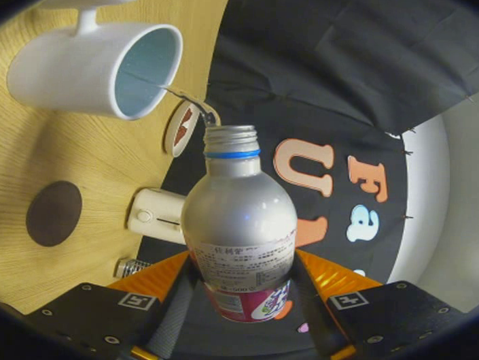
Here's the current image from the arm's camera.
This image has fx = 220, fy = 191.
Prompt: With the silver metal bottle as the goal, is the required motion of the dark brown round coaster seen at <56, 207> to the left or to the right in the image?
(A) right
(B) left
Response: A

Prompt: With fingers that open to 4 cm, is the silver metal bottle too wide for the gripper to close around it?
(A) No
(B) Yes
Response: B

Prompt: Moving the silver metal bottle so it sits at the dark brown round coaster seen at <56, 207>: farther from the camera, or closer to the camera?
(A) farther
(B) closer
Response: A

